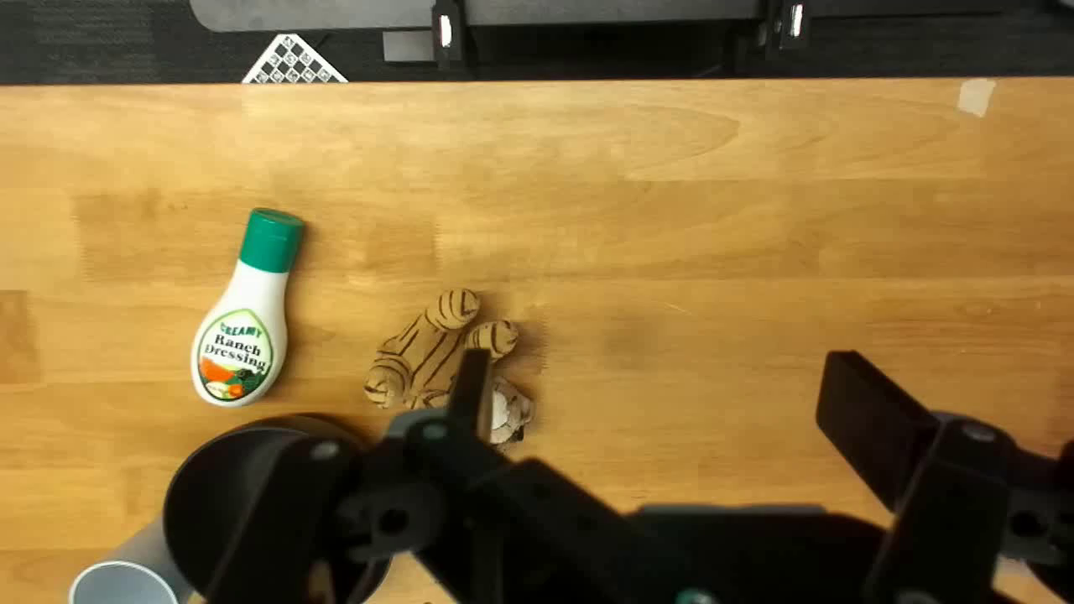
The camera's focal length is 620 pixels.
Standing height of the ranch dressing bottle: 4 centimeters
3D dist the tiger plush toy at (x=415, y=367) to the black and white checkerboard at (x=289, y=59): 100 centimeters
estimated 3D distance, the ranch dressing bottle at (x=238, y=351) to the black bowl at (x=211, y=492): 13 centimeters
